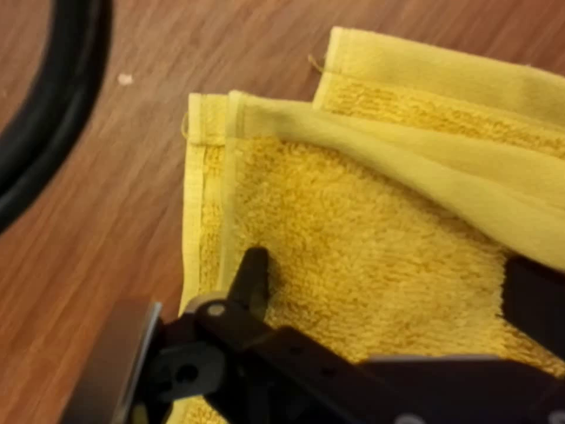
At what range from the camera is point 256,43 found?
15.3cm

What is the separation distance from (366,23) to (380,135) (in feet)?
0.13

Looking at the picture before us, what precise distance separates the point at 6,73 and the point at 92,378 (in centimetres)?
13.1

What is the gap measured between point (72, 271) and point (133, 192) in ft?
0.13

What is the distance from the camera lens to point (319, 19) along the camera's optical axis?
14.8cm

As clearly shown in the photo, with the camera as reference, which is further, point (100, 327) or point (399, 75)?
point (100, 327)

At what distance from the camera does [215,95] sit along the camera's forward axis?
0.502ft

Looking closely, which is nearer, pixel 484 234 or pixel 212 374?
pixel 212 374

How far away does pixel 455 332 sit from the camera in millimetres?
151

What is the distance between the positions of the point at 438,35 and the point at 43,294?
0.18m

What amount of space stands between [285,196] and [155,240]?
0.05 m

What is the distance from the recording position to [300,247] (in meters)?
0.15

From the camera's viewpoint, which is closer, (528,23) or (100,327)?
(528,23)

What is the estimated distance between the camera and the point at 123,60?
161 mm

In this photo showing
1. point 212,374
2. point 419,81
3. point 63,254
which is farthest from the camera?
point 63,254

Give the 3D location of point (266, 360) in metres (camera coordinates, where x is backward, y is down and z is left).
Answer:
(-0.090, 0.031, 0.003)

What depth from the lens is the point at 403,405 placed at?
0.237 feet

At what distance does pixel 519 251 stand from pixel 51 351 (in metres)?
0.18

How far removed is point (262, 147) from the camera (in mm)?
154

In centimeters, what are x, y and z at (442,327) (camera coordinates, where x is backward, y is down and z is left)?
(-15.1, 4.1, -5.7)

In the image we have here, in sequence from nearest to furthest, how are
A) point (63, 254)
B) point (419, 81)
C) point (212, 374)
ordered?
point (212, 374) → point (419, 81) → point (63, 254)

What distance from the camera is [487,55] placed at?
14.0cm

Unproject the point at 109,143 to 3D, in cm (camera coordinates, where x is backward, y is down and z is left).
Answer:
(-16.6, -2.5, 6.4)
